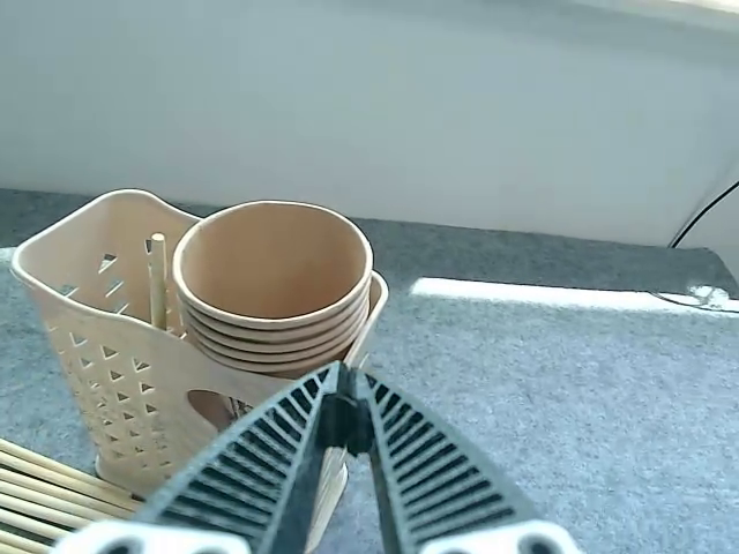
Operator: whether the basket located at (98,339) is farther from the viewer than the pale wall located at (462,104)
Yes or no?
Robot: no
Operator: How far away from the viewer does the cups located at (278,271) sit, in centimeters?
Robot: 23.8 cm
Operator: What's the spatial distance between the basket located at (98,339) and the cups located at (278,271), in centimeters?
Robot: 7.8 cm
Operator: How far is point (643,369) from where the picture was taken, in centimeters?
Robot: 44.4 cm
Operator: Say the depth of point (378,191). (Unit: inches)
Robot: 21.4 in
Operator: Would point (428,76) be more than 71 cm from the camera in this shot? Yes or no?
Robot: no
